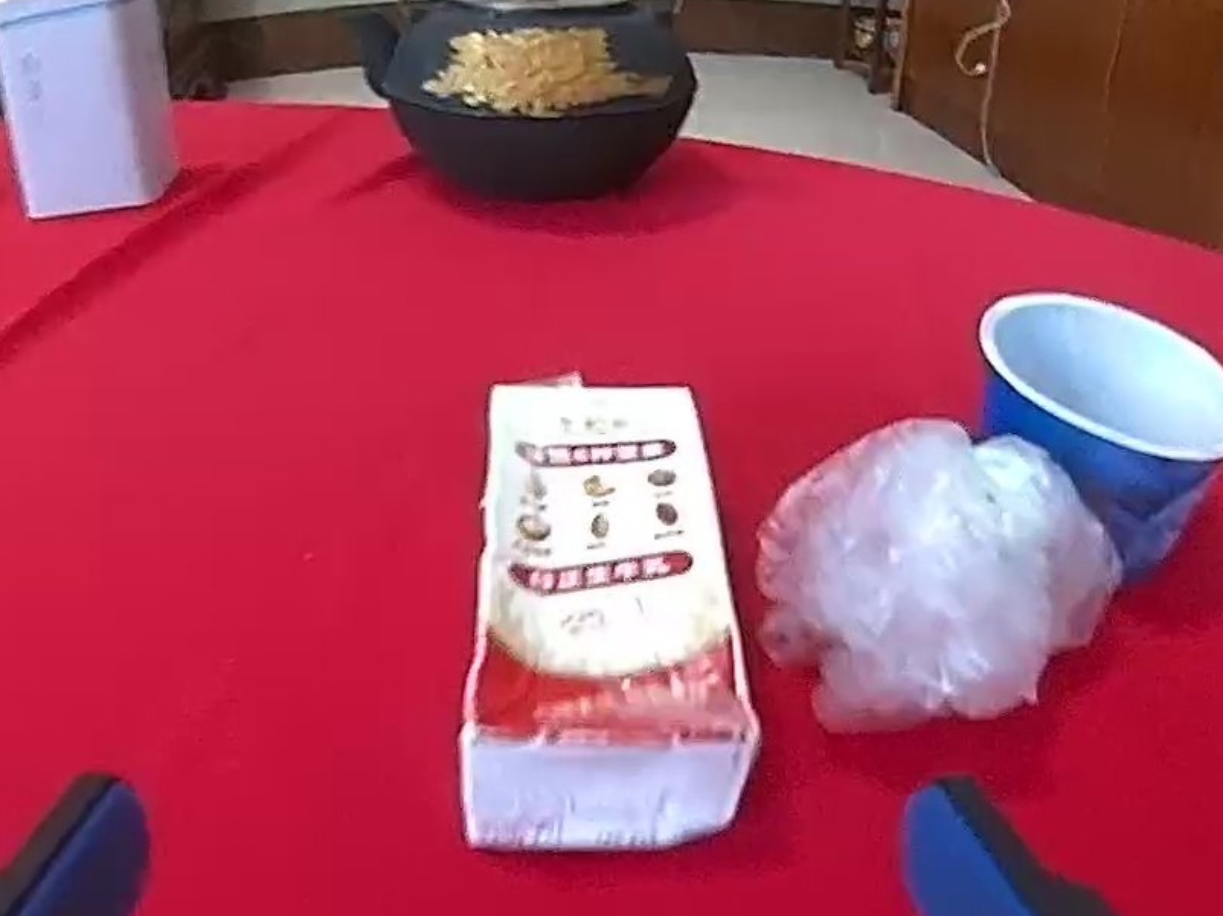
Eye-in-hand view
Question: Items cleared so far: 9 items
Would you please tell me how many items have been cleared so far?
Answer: So far, 9 items have been cleared.

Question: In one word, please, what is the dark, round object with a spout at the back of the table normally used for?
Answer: Pouring

Question: How wide is the red-and-white carton near (603, 611) where the fingers would close on it? In cm, please. Leave out the unit.
Answer: 4.9

Question: The red-and-white carton near (603, 611) is how far from the black iron kettle near (539, 83)? In cm, please. Leave out the unit.
Answer: 26.7

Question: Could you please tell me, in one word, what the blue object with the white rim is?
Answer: Cup

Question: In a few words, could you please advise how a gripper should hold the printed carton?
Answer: Grip its sides gently, without squeezing.

Question: Farther one, the white tin near (81, 93) or the red-and-white carton near (603, 611)?
Answer: white tin

